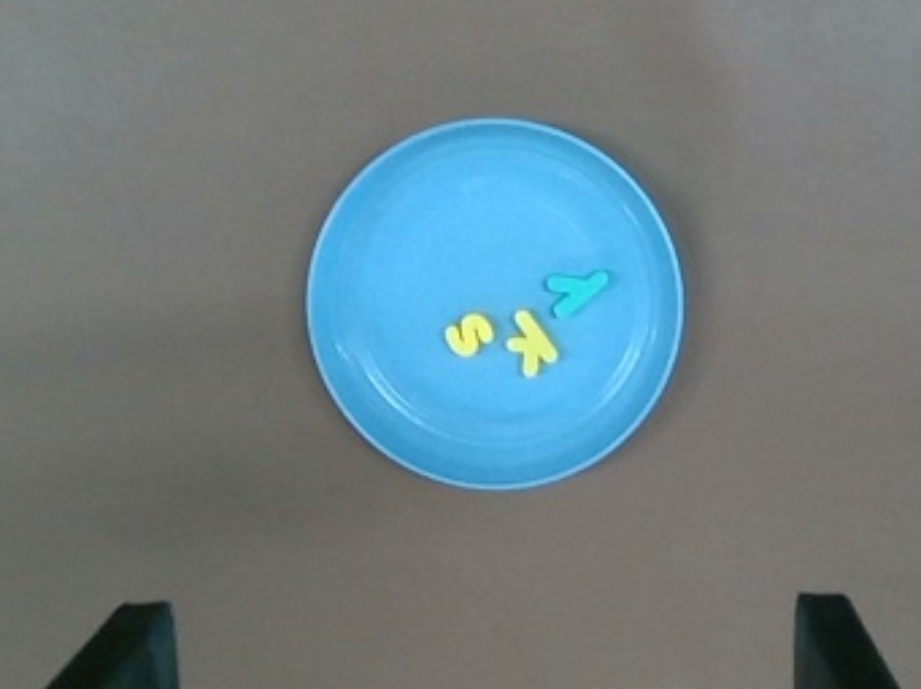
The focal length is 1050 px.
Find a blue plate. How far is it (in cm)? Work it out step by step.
Pixel: (498, 298)
Opposite edges: (309, 303), (681, 303)
Size in the image = 681 - 309 = 372 px
Physical size: about 19.7 cm
Distance = focal length * physical size / size in the image = 1050 * 19.7 / 372 = 55.6 cm
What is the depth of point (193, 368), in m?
0.58
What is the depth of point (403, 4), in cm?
55.9
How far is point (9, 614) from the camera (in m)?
0.59
